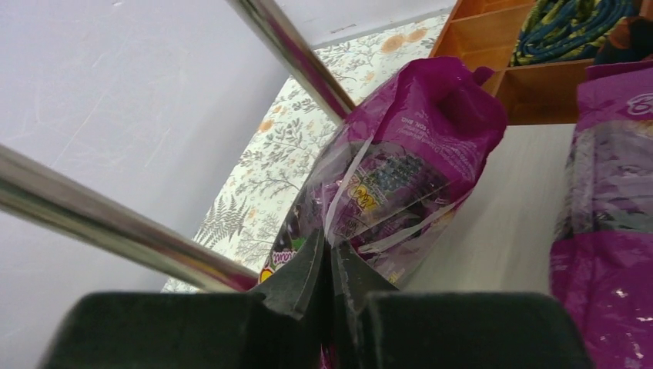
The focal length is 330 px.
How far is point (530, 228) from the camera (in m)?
0.196
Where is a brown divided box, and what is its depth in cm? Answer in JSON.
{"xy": [534, 88], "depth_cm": 28.1}
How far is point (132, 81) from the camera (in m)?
0.511
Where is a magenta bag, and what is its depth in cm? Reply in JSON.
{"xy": [601, 250], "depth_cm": 12.0}
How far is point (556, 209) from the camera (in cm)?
19.4
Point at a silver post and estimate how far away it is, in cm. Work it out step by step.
Pixel: (306, 67)
Opposite edges: (284, 62), (306, 42)
Apparent size = √((306 − 284)² + (62 − 42)²) = 30 px
Physical size ≈ 2.0 cm
Depth = focal length × physical size / apparent size = 330 × 2.0 / 30 = 22.0 cm
